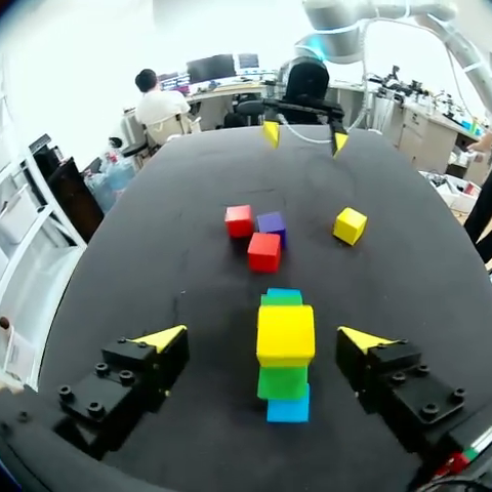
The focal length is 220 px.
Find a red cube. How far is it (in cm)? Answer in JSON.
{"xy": [263, 251], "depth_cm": 22.3}
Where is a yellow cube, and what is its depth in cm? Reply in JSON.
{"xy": [286, 327], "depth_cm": 11.1}
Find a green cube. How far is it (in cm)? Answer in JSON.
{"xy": [279, 383], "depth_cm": 11.5}
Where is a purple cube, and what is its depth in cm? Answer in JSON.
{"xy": [270, 222], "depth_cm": 25.1}
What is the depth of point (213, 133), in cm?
57.2
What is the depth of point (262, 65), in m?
1.888
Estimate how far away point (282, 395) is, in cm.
11.0
